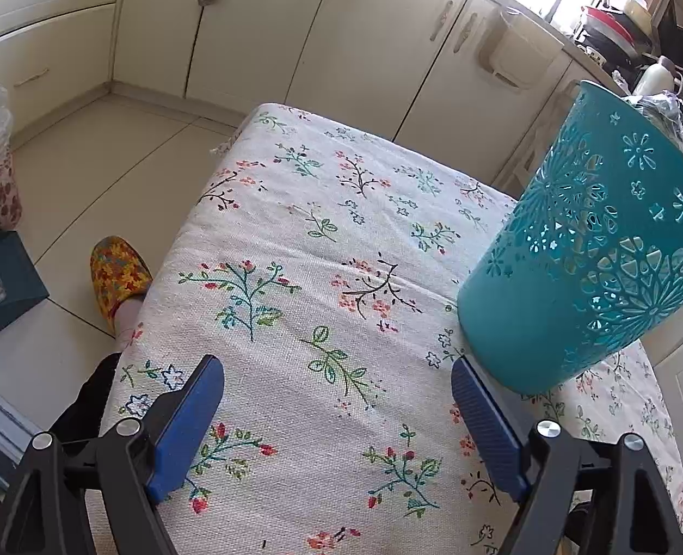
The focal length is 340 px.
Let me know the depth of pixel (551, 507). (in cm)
4.5
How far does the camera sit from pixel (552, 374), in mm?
160
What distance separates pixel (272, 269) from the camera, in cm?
16.8
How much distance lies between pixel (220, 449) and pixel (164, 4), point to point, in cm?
123.7
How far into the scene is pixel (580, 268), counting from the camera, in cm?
12.4
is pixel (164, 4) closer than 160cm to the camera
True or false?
True.
